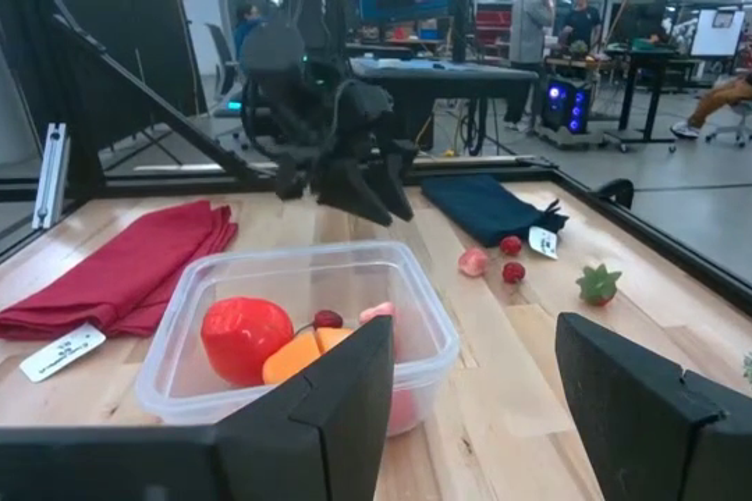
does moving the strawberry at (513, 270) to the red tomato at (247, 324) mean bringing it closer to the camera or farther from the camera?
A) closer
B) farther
A
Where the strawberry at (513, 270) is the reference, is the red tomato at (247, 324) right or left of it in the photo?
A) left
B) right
A
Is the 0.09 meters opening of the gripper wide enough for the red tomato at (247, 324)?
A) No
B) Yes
B
